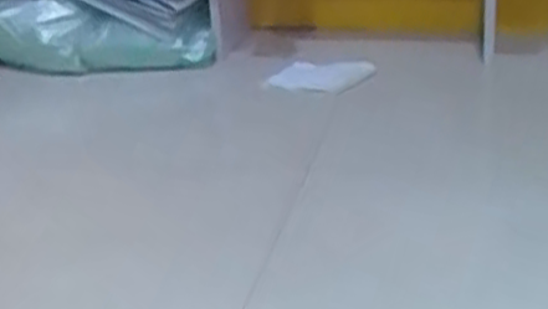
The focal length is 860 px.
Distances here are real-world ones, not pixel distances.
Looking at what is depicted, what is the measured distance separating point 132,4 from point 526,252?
0.894 m

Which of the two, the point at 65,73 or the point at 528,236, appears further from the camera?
the point at 65,73

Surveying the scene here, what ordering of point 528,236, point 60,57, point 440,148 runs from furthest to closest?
point 60,57 → point 440,148 → point 528,236

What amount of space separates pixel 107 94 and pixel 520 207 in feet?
2.799

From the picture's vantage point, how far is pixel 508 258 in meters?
0.989

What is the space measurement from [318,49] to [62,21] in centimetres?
49.1

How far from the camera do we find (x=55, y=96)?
163.2cm

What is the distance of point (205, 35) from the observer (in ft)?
5.196

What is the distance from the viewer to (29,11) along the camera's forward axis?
156.7cm

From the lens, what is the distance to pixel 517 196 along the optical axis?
1.016 metres

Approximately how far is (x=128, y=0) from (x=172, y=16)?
8.5cm

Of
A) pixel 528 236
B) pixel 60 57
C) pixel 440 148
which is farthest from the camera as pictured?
pixel 60 57

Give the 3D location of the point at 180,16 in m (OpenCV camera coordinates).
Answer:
(-0.169, -0.251, 1.579)

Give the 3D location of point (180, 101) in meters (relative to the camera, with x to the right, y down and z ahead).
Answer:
(-0.166, -0.096, 1.557)

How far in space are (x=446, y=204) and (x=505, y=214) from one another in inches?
4.67

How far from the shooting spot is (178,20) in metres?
1.582

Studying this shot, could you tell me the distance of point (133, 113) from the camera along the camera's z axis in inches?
62.19

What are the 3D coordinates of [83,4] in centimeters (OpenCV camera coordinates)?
(-34.4, -27.3, 158.7)

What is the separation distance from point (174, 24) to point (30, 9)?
25.6 cm

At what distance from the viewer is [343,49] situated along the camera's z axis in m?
1.700

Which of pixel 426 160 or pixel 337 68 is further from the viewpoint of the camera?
pixel 337 68

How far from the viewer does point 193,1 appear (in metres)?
1.592

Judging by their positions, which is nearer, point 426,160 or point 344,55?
point 426,160
